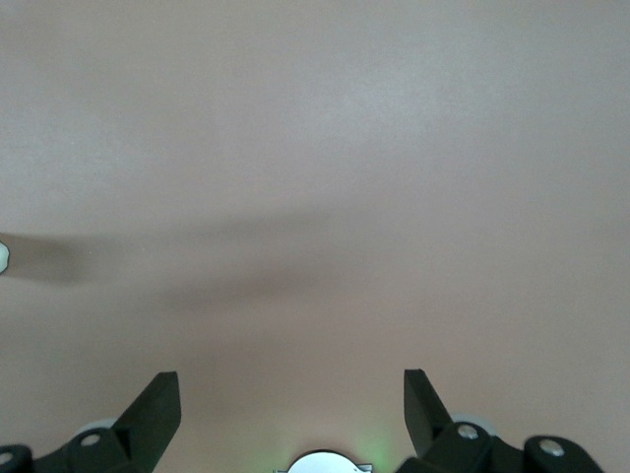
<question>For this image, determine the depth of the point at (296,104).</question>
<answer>Roughly 57 centimeters</answer>
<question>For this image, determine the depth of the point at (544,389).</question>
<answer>Roughly 66 centimeters</answer>
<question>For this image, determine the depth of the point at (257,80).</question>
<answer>Roughly 57 centimeters</answer>
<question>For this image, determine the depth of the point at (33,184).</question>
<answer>Roughly 61 centimeters</answer>
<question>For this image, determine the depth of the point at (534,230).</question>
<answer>Roughly 60 centimeters</answer>
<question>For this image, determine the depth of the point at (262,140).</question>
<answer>Roughly 59 centimeters</answer>
